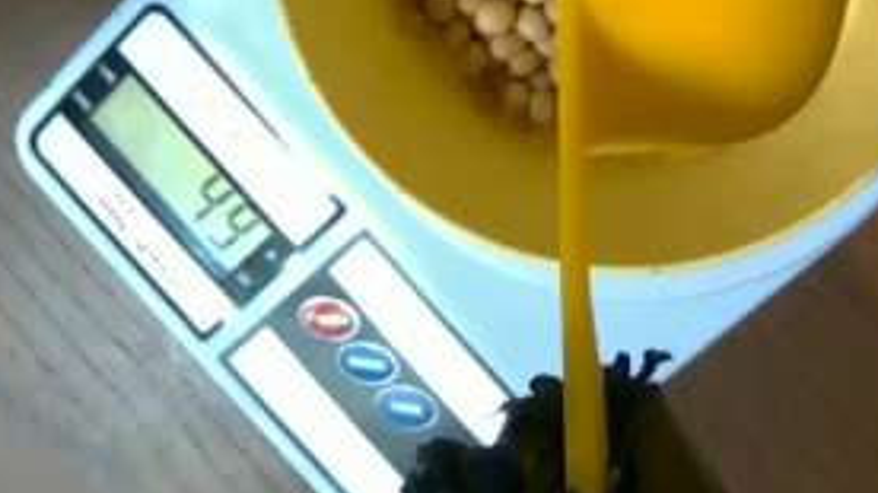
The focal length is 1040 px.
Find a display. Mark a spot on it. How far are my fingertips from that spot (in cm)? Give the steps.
Where the fingertips would meet: at (557, 478), depth ≈ 9.5 cm
Display: at (141, 131), depth ≈ 25.1 cm
Forward = object depth - fingertip depth = 25.1 - 9.5 = 15.6 cm
Right of the fingertips ≈ -10.2 cm
Down from the fingertips ≈ -2.7 cm
Total distance = √(forward² + right² + down²) = √(15.6² + (-10.2)² + (-2.7)²) = 18.8 cm
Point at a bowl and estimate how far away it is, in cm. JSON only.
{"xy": [691, 211], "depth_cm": 18.6}
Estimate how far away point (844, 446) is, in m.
0.261
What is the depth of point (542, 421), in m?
0.084
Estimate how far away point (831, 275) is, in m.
0.255
